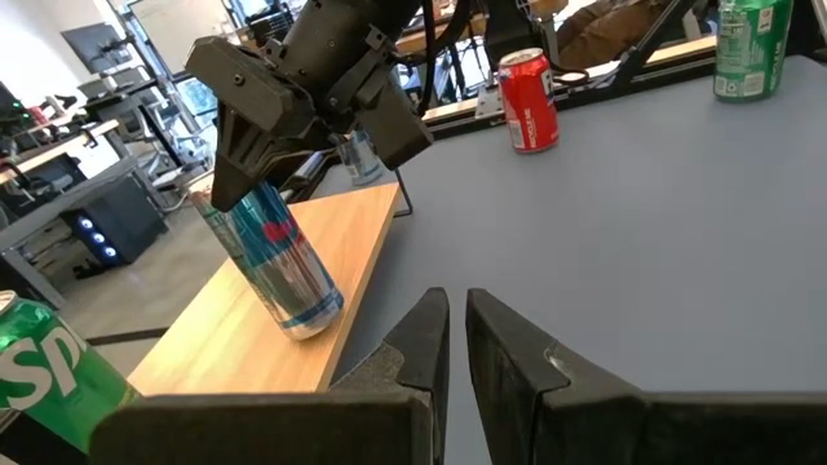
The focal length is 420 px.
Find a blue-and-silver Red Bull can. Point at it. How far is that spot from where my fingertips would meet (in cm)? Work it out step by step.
Where the fingertips would meet: pixel (455, 308), depth ≈ 11.0 cm
Blue-and-silver Red Bull can: pixel (262, 239), depth ≈ 28.7 cm
Forward = object depth − fingertip depth = 28.7 − 11.0 = 17.7 cm
Right of the fingertips ≈ -11.6 cm
Down from the fingertips ≈ -1.6 cm
Distance = √(forward² + right² + down²) = √(17.7² + (-11.6)² + (-1.6)²) = 21.2 cm
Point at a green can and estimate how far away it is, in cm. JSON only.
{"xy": [753, 27], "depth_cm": 46.1}
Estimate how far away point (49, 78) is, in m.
3.307
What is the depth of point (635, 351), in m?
0.281
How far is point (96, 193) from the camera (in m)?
2.836
